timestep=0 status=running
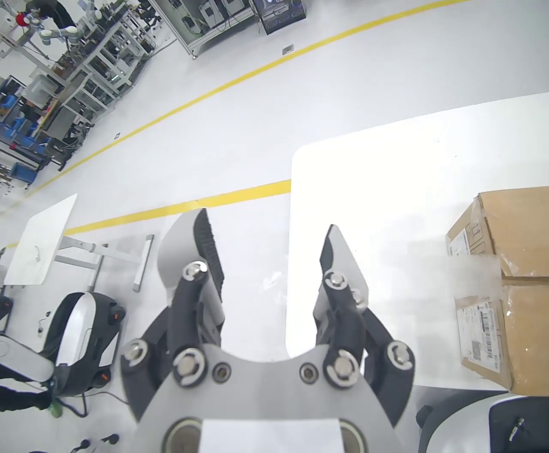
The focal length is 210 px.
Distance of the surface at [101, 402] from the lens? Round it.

approx. 1.3m

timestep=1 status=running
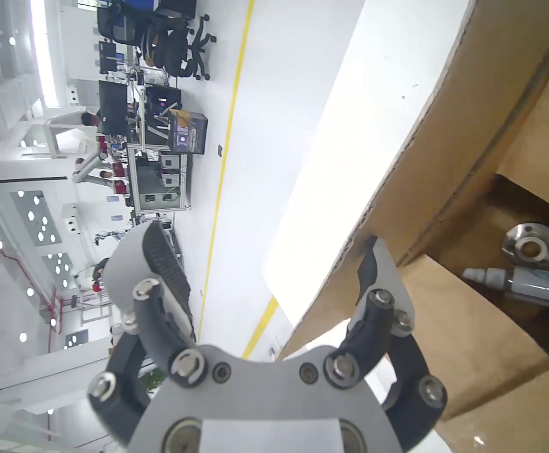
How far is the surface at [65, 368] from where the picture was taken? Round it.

approx. 4.3m

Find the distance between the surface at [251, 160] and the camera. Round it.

approx. 1.8m

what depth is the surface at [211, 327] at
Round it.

approx. 3.6m

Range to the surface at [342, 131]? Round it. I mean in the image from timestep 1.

approx. 0.4m

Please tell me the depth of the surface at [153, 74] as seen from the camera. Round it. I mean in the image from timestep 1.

approx. 3.5m

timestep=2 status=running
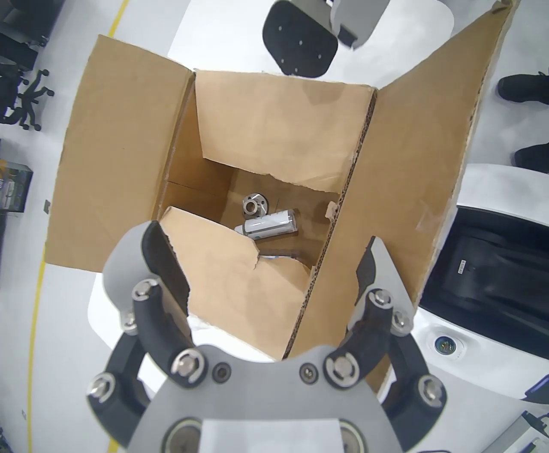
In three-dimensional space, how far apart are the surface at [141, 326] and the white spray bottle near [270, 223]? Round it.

approx. 0.3m

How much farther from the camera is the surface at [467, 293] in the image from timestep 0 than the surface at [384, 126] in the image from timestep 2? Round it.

0.2m

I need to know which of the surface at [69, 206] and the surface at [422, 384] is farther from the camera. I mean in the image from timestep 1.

the surface at [69, 206]

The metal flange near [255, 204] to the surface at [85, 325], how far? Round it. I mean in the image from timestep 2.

approx. 2.0m

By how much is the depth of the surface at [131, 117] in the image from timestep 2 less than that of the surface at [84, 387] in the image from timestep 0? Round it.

1.0m

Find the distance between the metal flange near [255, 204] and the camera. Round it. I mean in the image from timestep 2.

approx. 0.4m

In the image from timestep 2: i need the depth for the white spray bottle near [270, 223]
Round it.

approx. 0.4m

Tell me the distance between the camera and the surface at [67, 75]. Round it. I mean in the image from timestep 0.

approx. 3.4m

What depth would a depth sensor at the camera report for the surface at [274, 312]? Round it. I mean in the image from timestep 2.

approx. 0.2m

